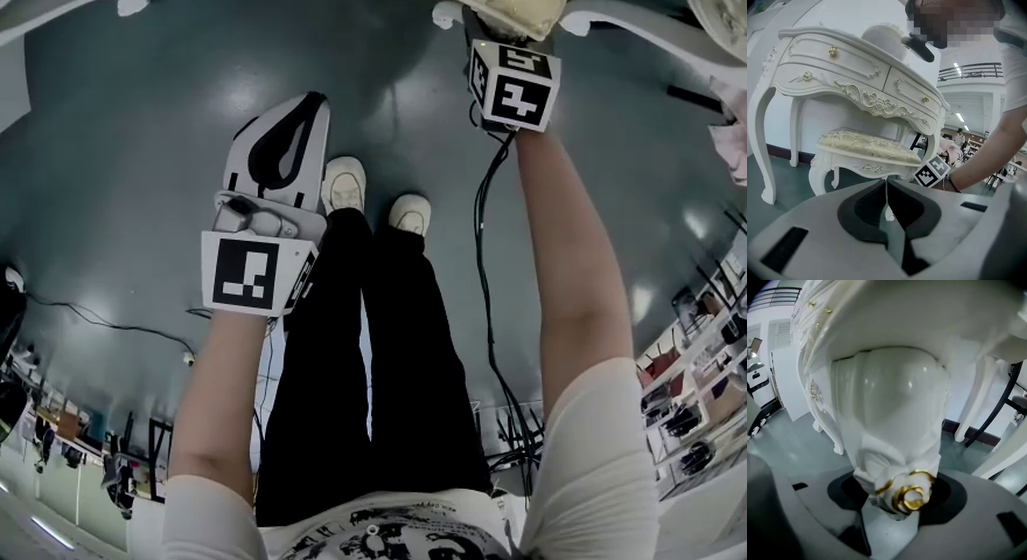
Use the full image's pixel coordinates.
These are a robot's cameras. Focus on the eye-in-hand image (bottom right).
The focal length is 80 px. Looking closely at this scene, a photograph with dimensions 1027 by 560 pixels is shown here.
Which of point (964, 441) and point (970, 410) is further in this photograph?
point (964, 441)

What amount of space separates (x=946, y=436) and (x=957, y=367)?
0.476m

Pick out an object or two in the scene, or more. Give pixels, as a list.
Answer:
- gold rosette (910, 495)

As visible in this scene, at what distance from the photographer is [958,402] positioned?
1.362 ft

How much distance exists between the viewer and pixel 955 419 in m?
0.478

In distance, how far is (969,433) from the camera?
452 millimetres

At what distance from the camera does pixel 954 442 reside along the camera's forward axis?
47.7 centimetres

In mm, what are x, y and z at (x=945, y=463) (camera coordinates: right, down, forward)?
(346, 264, 385)

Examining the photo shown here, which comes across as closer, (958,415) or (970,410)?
(970,410)

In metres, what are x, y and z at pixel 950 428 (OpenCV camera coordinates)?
(0.485, 0.064, 0.531)

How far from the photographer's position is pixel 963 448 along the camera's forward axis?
0.430 m

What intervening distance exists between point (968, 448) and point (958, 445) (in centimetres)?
8.1

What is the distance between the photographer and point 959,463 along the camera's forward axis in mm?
369

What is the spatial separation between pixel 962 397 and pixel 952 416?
14.8 cm

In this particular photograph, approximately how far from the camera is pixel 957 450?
43.1 centimetres

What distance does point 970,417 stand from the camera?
35.9cm

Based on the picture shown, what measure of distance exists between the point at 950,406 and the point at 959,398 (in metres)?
0.085
